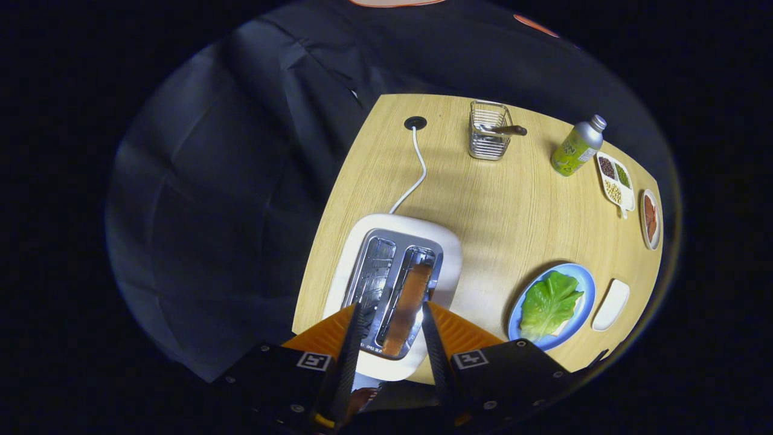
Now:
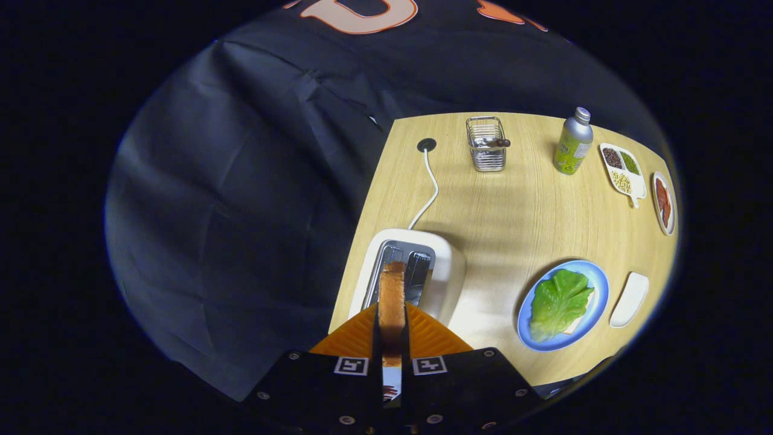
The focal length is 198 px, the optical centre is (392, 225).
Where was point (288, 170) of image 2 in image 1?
[254, 140]
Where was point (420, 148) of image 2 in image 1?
[408, 126]
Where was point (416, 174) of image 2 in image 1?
[400, 153]
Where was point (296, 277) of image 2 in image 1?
[253, 264]
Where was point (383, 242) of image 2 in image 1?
[369, 231]
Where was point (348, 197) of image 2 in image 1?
[315, 173]
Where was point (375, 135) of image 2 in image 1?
[353, 109]
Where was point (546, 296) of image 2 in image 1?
[538, 298]
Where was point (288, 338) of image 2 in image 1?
[248, 333]
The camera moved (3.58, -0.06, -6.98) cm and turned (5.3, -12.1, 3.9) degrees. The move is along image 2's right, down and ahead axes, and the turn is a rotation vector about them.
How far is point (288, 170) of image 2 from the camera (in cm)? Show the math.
Same point in image 1: (254, 140)
Lens distortion: too large to triangulate
Depth by eye ≈ 64.6 cm
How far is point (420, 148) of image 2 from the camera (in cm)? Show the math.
Same point in image 1: (408, 126)
Lens distortion: too large to triangulate
Depth by eye ≈ 51.9 cm
